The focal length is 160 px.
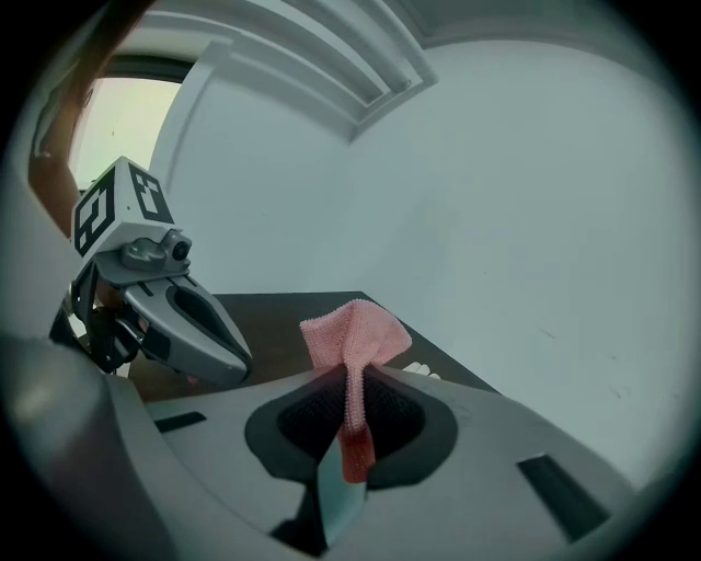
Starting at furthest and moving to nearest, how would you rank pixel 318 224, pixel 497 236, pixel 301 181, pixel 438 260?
pixel 318 224, pixel 301 181, pixel 438 260, pixel 497 236

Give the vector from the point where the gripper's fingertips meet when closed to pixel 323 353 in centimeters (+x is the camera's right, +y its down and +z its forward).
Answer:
(-1.6, 0.1, 1.3)

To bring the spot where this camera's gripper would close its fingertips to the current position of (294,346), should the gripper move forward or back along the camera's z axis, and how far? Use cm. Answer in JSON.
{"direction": "forward", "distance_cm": 25.2}

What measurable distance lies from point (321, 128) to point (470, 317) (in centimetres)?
129.3

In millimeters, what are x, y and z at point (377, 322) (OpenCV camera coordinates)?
(18, 30, 119)

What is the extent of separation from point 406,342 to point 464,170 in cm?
74.2

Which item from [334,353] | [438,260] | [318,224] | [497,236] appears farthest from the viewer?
[318,224]

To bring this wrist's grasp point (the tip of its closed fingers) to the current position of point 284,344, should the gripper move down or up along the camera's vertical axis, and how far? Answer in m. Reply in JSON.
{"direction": "down", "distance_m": 0.089}

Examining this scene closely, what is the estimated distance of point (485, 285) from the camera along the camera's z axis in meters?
0.475

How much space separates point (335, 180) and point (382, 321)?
118.7cm

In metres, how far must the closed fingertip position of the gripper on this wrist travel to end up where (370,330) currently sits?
0.028

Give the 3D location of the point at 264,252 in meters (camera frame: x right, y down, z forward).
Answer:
(-0.550, -0.185, 0.949)

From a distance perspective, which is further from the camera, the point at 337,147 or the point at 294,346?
the point at 337,147

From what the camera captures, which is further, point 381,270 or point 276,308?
point 381,270

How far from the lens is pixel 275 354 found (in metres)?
0.316

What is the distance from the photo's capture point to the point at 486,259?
475 millimetres

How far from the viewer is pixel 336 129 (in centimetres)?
87.5

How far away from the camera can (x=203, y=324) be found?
119 mm

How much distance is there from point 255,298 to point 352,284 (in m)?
0.526

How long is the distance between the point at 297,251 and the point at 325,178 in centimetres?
53.3

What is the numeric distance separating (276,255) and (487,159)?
1.195 metres

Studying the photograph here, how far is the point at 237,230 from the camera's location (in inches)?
31.44

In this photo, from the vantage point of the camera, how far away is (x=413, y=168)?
0.668m

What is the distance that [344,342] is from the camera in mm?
115

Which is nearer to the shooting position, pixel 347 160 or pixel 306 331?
pixel 306 331

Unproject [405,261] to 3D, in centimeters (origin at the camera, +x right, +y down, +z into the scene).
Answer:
(22.5, -9.1, 69.3)

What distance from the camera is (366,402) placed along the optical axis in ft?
0.311
